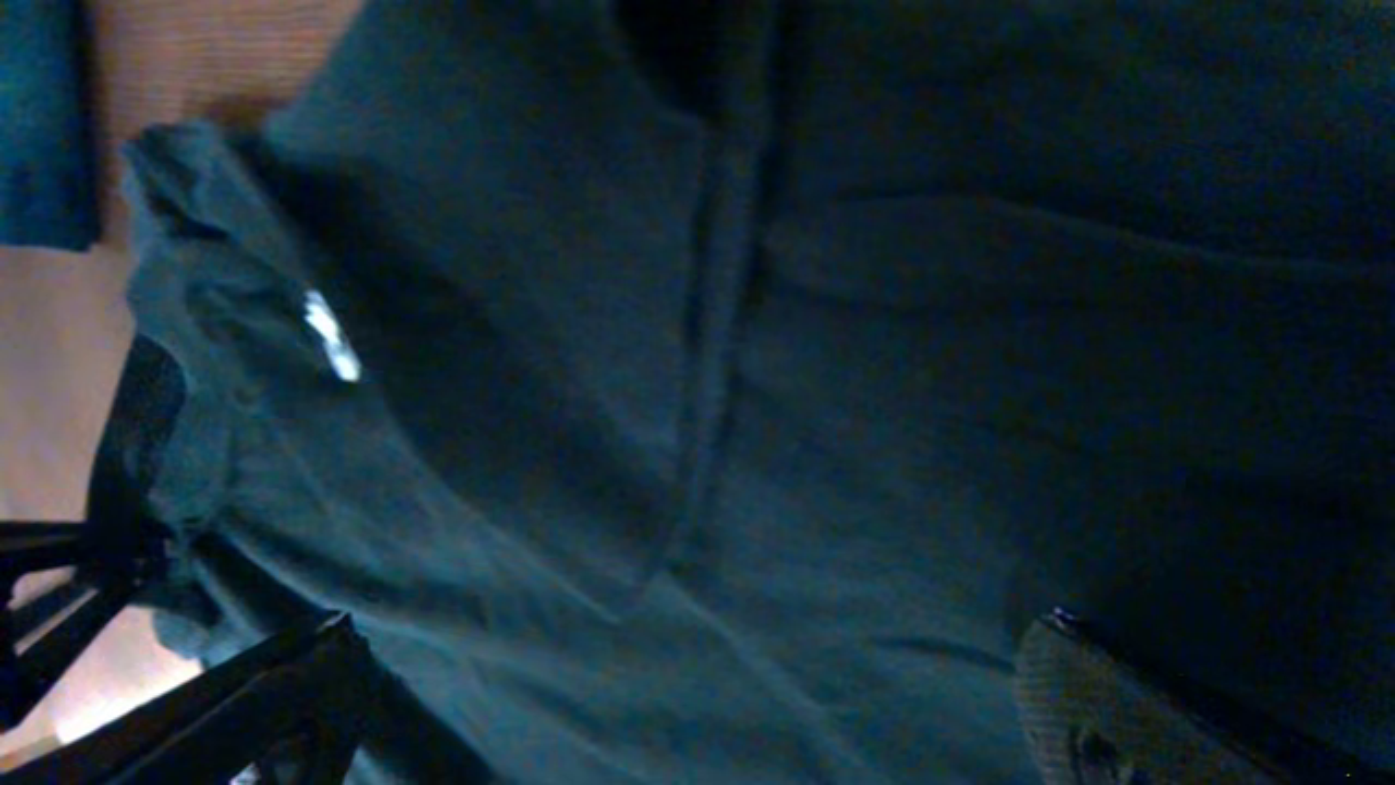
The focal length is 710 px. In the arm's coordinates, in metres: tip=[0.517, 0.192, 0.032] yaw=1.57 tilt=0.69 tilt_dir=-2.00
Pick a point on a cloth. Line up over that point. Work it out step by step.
Cloth: at (864, 323)
Spot straight below the gripper: (822, 560)
Gap right in the picture ≈ 0.006 m
Gap up in the picture ≈ 0.042 m
Picture right, in the arm's axes = (cos(yaw), sin(yaw)) = (cos(1.57), sin(1.57)) = (0.001, 1.000)
Picture up, in the arm's axes = (-sin(yaw), cos(yaw)) = (-1.000, 0.001)
Move = gap right · picture right + gap up · picture up = 0.006 · (0.001, 1.000) + 0.042 · (-1.000, 0.001) = (-0.042, 0.006) m
Target = tip + move = (0.517, 0.192) + (-0.042, 0.006) = (0.475, 0.198) m
Distance to move = √((-0.042)² + 0.006²) = 0.042 m
Lined up already (within 0.02 m)? 0.042 ≥ 0.02, so no
